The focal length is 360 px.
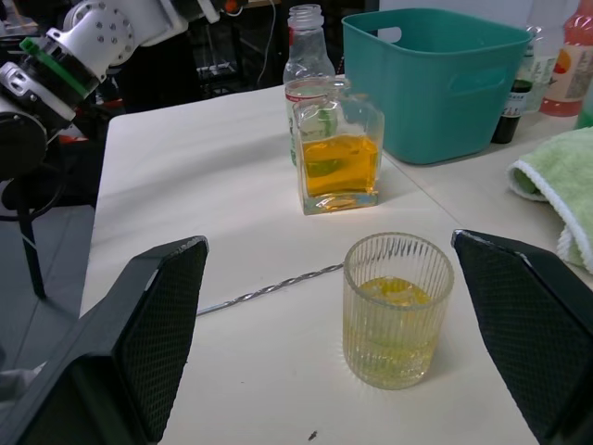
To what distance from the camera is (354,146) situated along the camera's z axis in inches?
14.72

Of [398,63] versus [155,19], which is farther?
[398,63]

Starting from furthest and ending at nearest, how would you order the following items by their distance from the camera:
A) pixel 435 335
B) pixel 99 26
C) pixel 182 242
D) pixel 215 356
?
1. pixel 99 26
2. pixel 215 356
3. pixel 435 335
4. pixel 182 242

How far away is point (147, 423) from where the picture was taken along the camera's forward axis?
6.5 cm

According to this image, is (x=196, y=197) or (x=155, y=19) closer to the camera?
(x=155, y=19)

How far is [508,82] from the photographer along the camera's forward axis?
1.414ft

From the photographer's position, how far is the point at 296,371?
0.896 ft

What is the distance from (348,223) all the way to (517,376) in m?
0.33

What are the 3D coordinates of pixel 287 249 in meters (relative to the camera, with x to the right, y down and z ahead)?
(-0.009, 0.030, 0.376)

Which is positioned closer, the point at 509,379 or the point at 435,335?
the point at 509,379

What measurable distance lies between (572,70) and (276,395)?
1.995ft

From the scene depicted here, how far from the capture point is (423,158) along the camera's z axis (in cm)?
47.3

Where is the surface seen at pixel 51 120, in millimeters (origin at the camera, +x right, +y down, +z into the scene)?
(-230, -94, 338)

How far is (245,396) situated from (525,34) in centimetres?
49.9

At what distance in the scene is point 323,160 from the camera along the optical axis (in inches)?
15.12

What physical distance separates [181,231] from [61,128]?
15.2cm

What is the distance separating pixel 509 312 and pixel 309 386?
0.21 meters

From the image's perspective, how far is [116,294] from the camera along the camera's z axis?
0.209ft

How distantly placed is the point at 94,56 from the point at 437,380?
0.41 m

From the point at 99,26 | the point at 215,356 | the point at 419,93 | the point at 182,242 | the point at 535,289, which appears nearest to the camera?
the point at 535,289

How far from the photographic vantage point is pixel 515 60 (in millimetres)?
415

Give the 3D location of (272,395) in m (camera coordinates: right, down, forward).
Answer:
(-0.017, 0.125, 0.259)

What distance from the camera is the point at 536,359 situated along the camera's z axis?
0.226 ft
